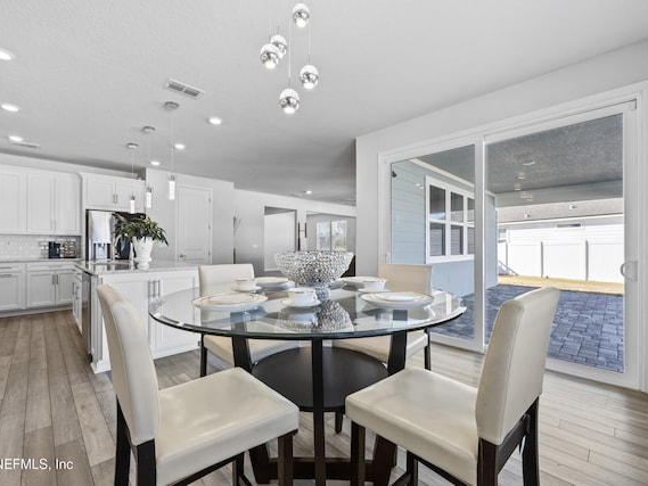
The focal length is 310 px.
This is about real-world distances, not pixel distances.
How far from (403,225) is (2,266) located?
5.68m

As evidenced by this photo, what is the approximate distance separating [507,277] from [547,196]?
3.54 ft

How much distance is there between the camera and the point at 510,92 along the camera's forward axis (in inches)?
113

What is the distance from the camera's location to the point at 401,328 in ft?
3.71

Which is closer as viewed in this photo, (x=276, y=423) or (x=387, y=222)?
(x=276, y=423)

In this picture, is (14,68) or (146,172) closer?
(14,68)

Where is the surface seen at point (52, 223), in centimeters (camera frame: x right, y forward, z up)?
(-435, 478, 31)

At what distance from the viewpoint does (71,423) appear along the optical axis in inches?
71.0

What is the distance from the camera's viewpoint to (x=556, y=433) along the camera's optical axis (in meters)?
1.81

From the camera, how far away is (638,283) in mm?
2328

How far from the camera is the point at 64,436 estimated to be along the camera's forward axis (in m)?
1.68

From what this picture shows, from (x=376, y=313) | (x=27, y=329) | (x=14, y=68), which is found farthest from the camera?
(x=27, y=329)

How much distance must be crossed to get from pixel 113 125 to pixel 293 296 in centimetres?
362

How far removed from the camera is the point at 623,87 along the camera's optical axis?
236cm

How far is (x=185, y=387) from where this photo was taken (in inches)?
46.4

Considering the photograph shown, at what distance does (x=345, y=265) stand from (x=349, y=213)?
381 inches

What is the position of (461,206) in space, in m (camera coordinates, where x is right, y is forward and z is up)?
(1.60, 3.66, 0.43)

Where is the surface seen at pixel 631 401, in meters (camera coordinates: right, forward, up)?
(2.09, 2.17, -1.08)

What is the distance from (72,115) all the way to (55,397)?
9.45ft

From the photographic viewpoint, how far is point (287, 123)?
365 cm

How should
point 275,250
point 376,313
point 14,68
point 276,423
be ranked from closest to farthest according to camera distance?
point 276,423, point 376,313, point 14,68, point 275,250

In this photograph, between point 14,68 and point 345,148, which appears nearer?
point 14,68

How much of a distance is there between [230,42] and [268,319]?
2002 millimetres
